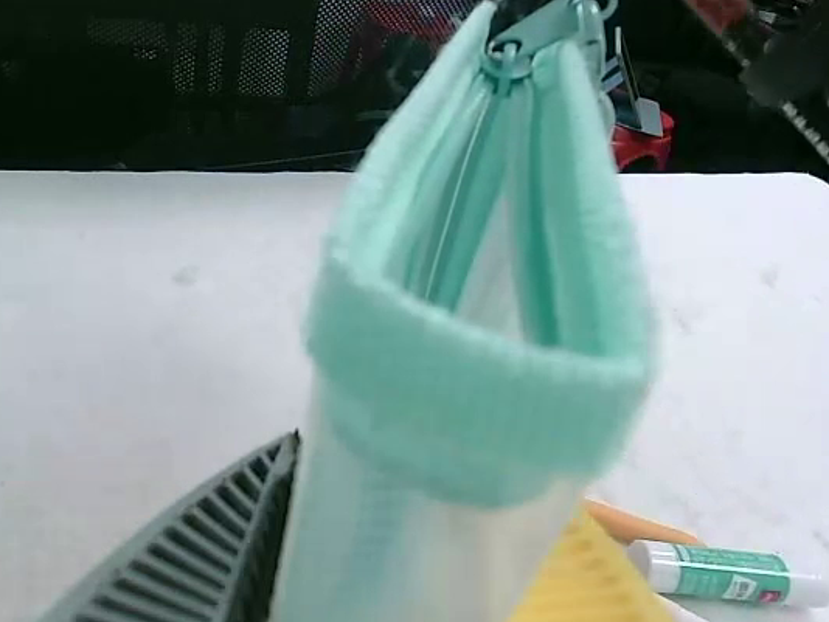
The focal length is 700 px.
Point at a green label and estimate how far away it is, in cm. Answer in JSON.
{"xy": [730, 574], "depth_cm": 29.0}
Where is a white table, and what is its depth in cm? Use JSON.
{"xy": [41, 338], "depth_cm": 36.2}
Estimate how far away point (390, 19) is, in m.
0.64
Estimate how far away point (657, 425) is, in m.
0.37
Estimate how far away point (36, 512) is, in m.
0.29
